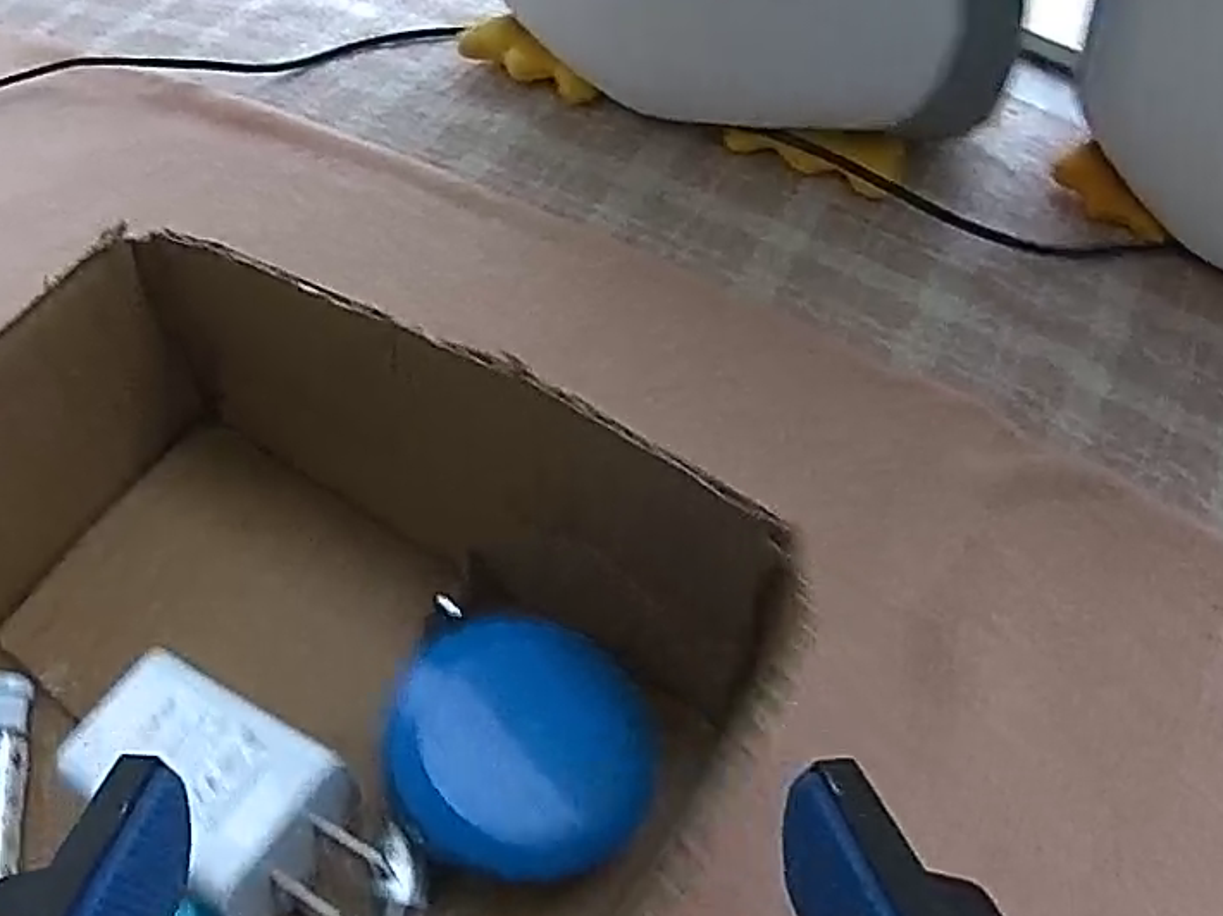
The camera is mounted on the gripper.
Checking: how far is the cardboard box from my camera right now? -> 26 centimeters.
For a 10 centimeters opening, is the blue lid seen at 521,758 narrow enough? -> Yes.
